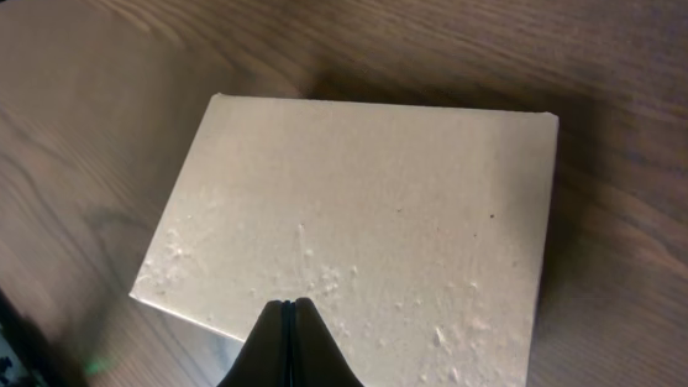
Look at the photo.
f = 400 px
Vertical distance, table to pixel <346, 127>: 10.3 centimetres.
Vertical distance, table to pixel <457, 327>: 12.8 centimetres.
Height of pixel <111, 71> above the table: 0.0 centimetres.
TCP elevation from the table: 21.6 centimetres.
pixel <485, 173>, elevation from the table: 11.0 centimetres.
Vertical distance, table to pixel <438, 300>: 12.5 centimetres.
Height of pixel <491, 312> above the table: 12.7 centimetres.
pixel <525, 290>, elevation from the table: 12.6 centimetres.
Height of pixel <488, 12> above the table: 0.0 centimetres.
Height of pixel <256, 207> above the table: 11.2 centimetres.
